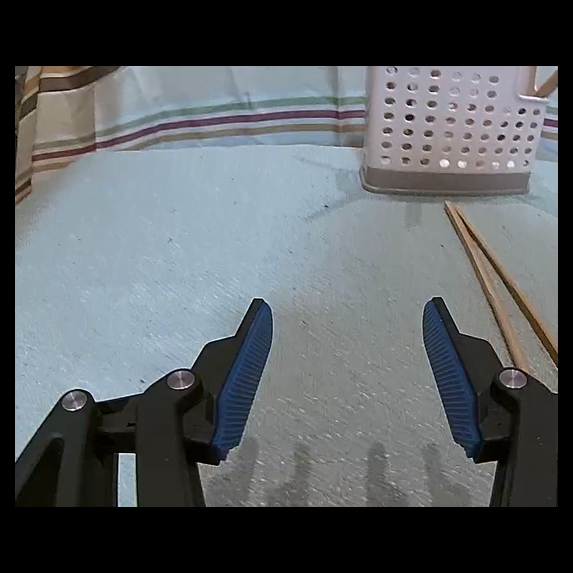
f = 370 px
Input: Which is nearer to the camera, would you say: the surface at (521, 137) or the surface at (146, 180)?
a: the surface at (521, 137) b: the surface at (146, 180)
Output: a: the surface at (521, 137)
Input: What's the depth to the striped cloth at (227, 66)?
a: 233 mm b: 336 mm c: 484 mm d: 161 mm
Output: c: 484 mm
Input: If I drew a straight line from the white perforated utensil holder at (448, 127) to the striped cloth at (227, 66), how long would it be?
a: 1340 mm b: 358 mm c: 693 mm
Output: b: 358 mm
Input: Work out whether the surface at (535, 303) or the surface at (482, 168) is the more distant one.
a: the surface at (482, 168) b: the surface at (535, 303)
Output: a: the surface at (482, 168)
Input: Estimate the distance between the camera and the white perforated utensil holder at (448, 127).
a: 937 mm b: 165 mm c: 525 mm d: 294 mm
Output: d: 294 mm
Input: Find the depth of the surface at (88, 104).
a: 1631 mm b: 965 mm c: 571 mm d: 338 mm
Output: c: 571 mm
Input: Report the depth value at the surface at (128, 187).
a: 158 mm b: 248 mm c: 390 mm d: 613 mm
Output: c: 390 mm
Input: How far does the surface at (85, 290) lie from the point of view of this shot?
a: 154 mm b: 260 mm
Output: b: 260 mm
